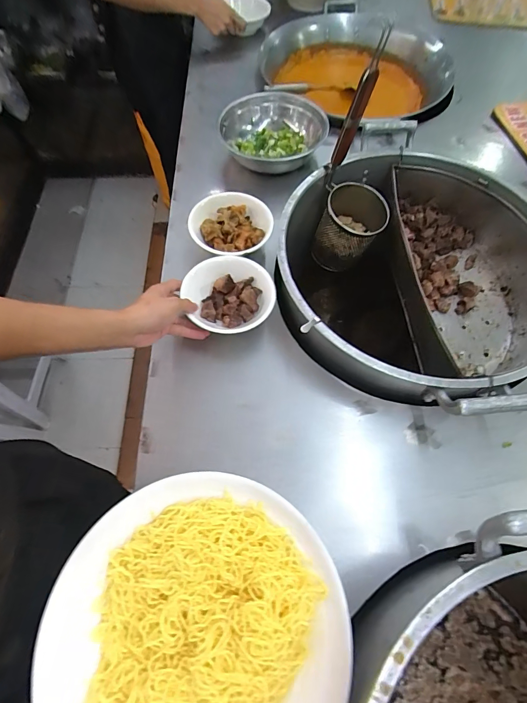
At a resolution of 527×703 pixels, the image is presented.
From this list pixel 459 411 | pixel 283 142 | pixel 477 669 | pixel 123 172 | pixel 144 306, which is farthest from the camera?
pixel 123 172

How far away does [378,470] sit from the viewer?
0.490 metres

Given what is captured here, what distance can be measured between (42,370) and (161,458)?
131.5 cm

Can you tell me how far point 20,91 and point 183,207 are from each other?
1.640 metres

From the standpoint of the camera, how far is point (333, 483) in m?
0.478

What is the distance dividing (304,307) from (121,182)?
2015 mm

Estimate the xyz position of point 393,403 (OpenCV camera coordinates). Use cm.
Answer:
(18.9, 7.6, 53.5)

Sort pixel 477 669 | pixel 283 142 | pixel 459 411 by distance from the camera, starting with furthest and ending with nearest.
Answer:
pixel 283 142 → pixel 477 669 → pixel 459 411

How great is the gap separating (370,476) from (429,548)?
0.105m

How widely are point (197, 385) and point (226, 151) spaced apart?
49.8 cm

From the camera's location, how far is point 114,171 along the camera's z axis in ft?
6.863

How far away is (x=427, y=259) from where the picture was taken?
70.1 cm

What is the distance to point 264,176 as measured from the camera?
751 mm

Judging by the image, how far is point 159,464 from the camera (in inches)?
19.44

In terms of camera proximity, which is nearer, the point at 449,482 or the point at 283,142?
the point at 449,482

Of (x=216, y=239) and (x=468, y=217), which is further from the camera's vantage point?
(x=468, y=217)

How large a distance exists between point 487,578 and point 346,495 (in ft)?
0.572

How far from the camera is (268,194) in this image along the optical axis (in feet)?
2.518

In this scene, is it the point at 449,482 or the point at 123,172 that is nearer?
the point at 449,482

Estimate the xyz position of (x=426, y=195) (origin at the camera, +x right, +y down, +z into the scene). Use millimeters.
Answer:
(318, -304, 714)

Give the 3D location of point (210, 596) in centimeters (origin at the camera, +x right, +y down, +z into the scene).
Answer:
(-5.4, 25.1, 37.5)

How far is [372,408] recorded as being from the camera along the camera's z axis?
1.731 ft

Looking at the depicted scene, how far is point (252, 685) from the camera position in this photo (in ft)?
1.108
